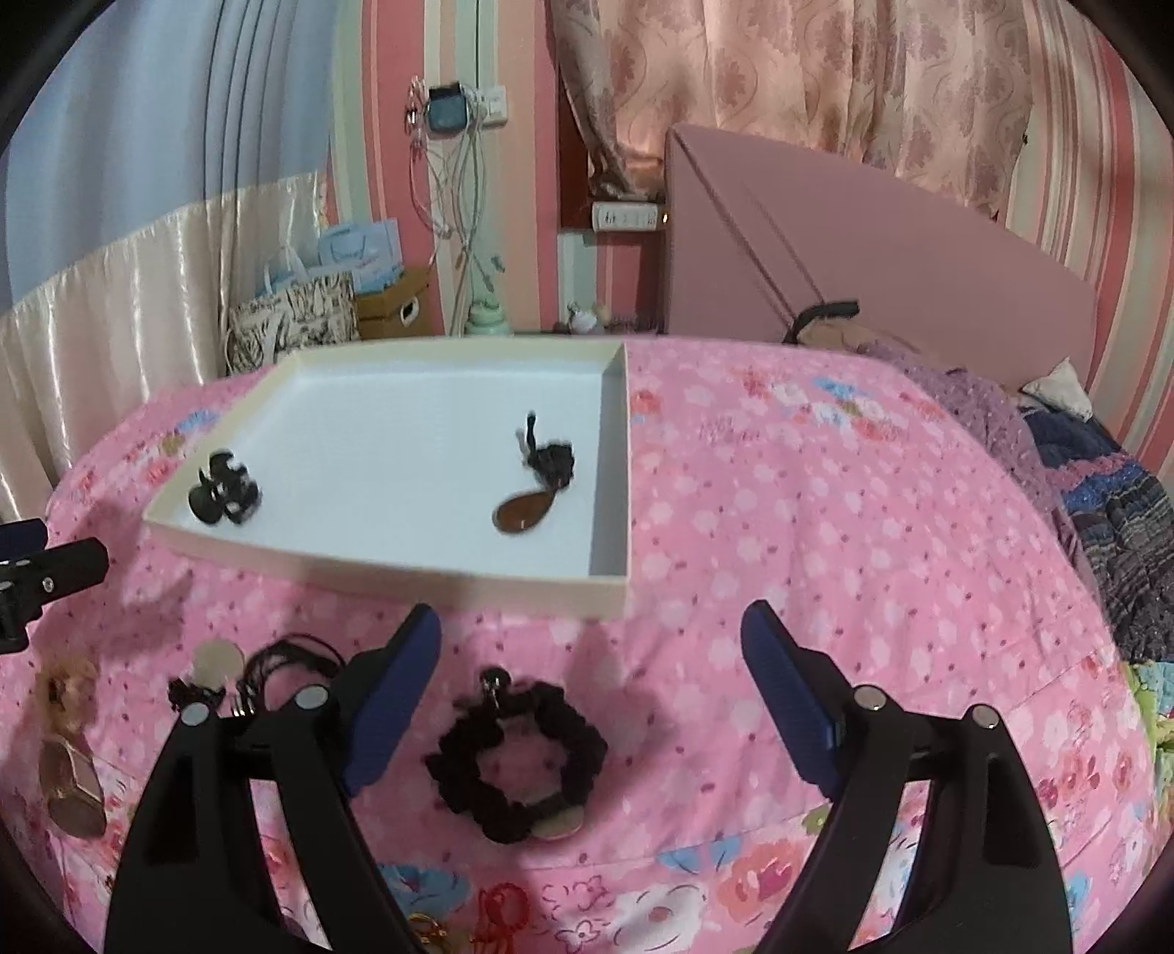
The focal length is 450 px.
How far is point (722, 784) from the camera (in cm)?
14.2
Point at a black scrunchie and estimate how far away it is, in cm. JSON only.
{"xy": [507, 823], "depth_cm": 12.4}
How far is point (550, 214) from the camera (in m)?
0.878
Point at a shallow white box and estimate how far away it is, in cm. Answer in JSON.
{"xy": [385, 455], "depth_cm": 29.5}
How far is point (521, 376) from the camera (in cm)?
37.3
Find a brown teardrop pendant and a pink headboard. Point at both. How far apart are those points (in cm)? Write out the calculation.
Brown teardrop pendant: at (519, 511), depth ~ 24.6 cm
Pink headboard: at (935, 276), depth ~ 83.7 cm
Offset in the image plane ~ 110.4 cm
Depth offset = 83.7 - 24.6 = 59.1 cm
Straight-line distance = sqrt(offset in the image plane**2 + depth offset**2) = sqrt(110.4**2 + 59.1**2) = 125.2 cm
